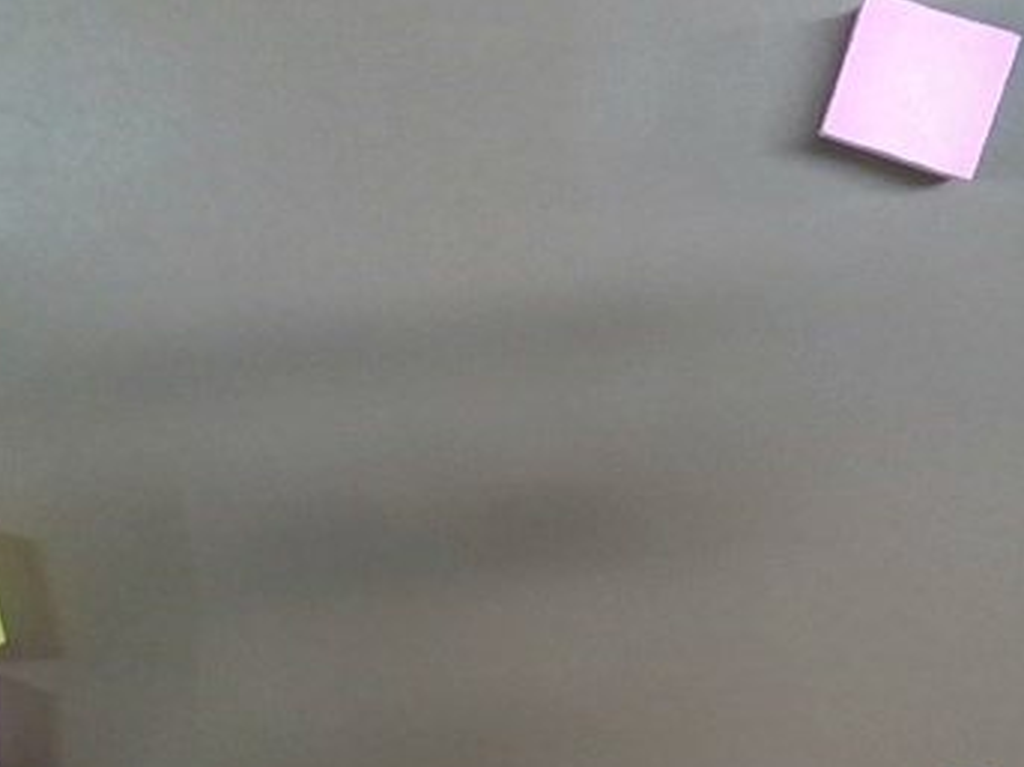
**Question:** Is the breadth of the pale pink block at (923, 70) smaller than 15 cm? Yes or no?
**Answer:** yes

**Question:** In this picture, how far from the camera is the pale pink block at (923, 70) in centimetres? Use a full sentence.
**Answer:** From where the picture was taken, the pale pink block at (923, 70) is about 45.1 cm away.

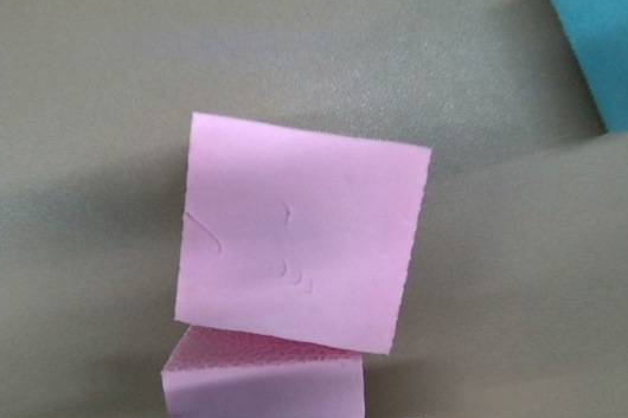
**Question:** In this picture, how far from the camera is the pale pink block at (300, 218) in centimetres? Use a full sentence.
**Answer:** From where the picture was taken, the pale pink block at (300, 218) is about 11.9 cm away.

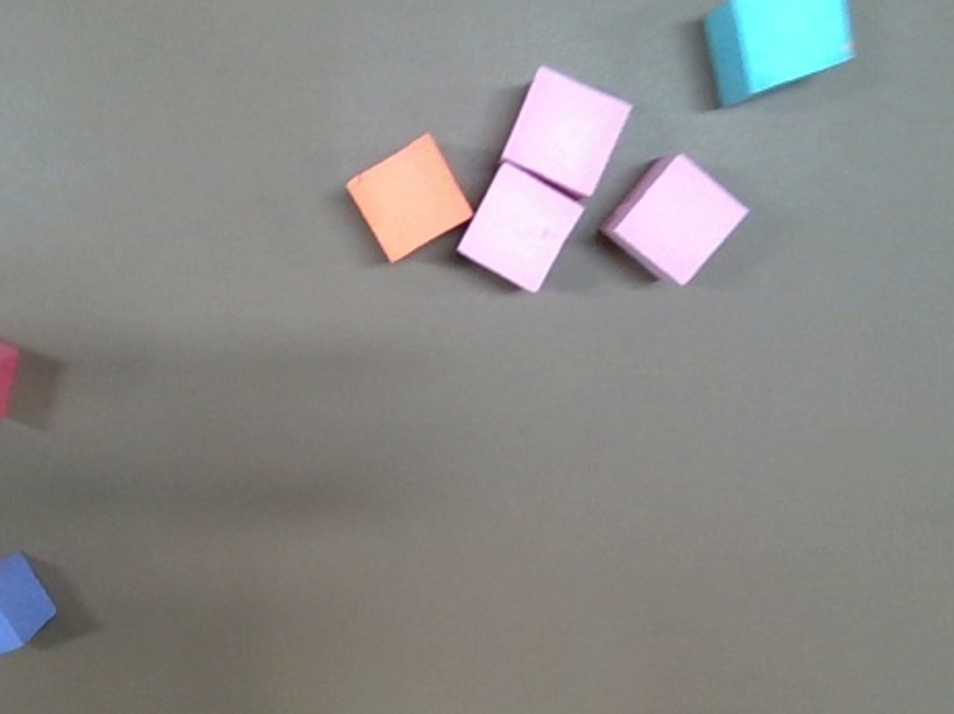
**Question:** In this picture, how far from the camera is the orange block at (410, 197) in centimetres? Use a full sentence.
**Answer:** From where the picture was taken, the orange block at (410, 197) is about 51.9 cm away.

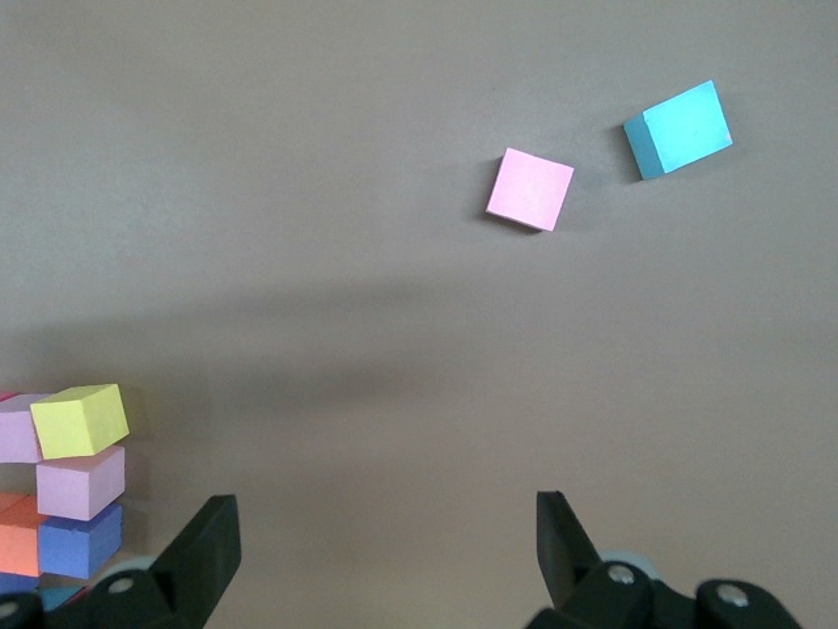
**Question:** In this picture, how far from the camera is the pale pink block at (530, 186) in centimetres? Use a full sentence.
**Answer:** From where the picture was taken, the pale pink block at (530, 186) is about 45.3 cm away.

